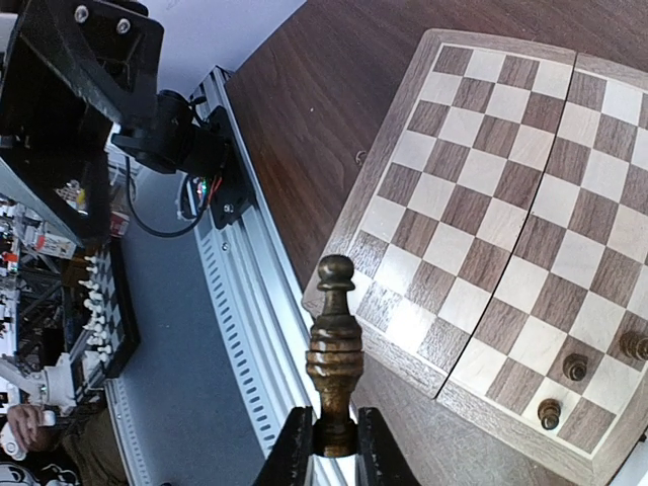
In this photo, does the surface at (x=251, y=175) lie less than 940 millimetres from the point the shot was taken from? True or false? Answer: true
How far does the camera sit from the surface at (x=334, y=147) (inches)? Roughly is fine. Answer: roughly 14 inches
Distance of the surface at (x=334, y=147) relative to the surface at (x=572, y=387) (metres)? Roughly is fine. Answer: roughly 0.30 metres
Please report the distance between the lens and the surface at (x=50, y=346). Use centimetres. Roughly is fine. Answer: roughly 237 centimetres
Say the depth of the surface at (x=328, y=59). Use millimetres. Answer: roughly 377 millimetres
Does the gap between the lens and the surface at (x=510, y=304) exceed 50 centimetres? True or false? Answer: false
